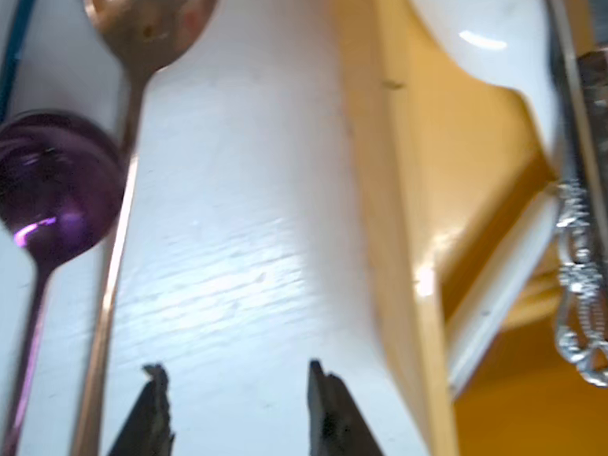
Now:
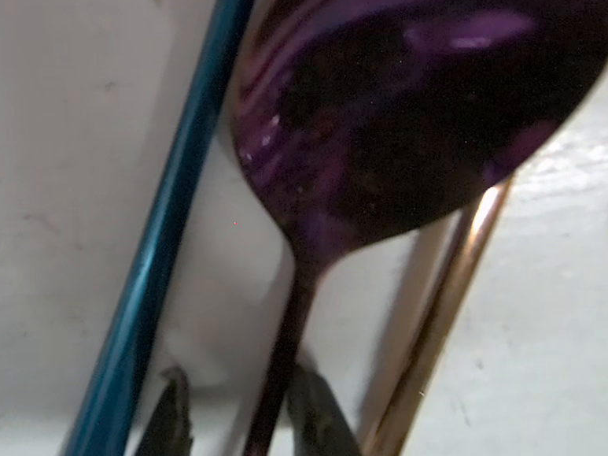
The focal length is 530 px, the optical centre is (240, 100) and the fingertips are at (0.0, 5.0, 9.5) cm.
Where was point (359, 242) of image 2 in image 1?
[68, 256]
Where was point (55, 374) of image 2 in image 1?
out of view
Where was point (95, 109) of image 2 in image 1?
out of view
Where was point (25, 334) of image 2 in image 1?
out of view
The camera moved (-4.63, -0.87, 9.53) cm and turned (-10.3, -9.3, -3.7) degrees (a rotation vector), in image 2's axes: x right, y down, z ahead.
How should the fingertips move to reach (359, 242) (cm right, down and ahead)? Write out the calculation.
Same point in image 1: (68, 256)
Lens distortion: small
Corrected for the turn = (68, 256) rotated by (10.3, 9.3, 3.7) degrees = (157, 145)
Disparity in x = 157 − 359 = -202 px
Pixels from centre = 157 − 240 = -83 px
Depth = (focal length × move right − pixels from centre × move ahead) ÷ disparity = (530 × (-4.63) − (-83) × 9.53) ÷ (-202) = (-2453.9 − (-790.99)) ÷ (-202) = -1662.91 ÷ (-202) = 8.2 cm
Right of the camera = (x − centre x) × depth ÷ focal length = (359 − 240) × 8.2 ÷ 530 = 1.8 cm
Down from the camera = (y − centre y) × depth ÷ focal length = (242 − 100) × 8.2 ÷ 530 = 2.2 cm
From the fingertips = (right, down, depth) − fingertips = (1.8, 2.2, 8.2) − (0.0, 5.0, 9.5) = (1.8, -2.8, -1.3) cm
If I closed now, would that point be between the fingertips? no
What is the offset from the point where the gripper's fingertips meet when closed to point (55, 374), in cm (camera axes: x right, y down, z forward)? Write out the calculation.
Same point in image 1: out of view, so can't triangulate
Depth by eye ≈ 9.2 cm
Right of the camera ≈ -3.2 cm
Down from the camera ≈ 4.4 cm
From the fingertips = (right, down, depth) − fingertips = (-3.2, 4.4, 9.2) − (0.0, 5.0, 9.5) = (-3.2, -0.6, -0.3) cm
If I closed now, would that point be between the fingertips? maybe
